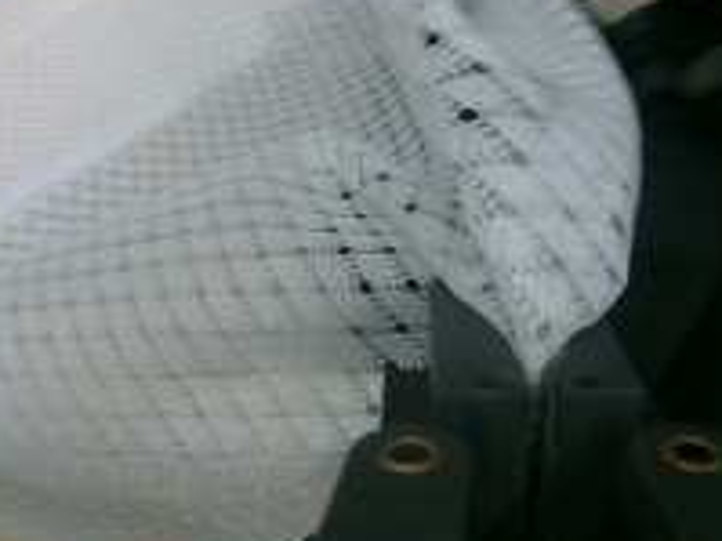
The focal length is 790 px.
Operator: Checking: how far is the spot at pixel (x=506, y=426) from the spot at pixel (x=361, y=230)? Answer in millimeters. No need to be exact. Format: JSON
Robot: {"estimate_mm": 46}
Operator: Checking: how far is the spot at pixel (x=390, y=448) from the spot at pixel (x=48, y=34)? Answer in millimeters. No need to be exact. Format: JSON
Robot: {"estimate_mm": 316}
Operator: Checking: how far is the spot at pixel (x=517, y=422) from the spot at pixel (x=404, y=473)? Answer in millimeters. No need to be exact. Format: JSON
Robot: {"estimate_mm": 16}
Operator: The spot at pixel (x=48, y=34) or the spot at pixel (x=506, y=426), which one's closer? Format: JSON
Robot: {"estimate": "spot at pixel (x=506, y=426)"}
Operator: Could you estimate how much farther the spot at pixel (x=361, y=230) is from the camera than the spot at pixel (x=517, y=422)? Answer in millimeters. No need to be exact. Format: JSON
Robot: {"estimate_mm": 37}
